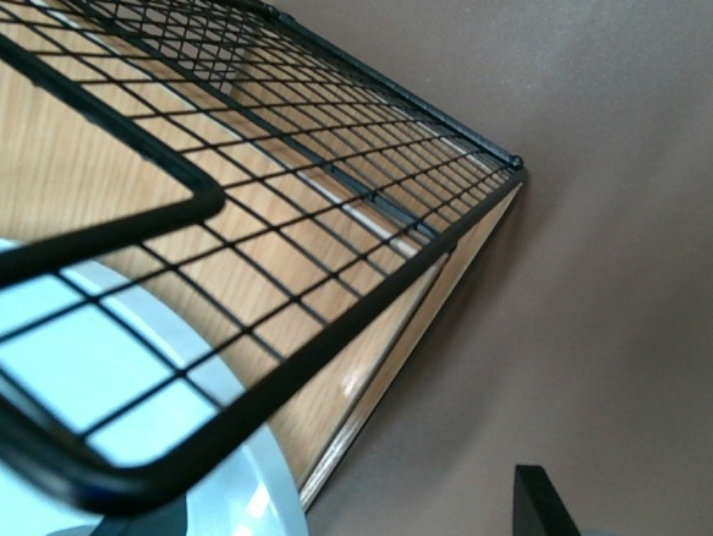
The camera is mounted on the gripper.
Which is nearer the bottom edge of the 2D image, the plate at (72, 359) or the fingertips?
the fingertips
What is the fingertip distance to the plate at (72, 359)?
9.9 cm
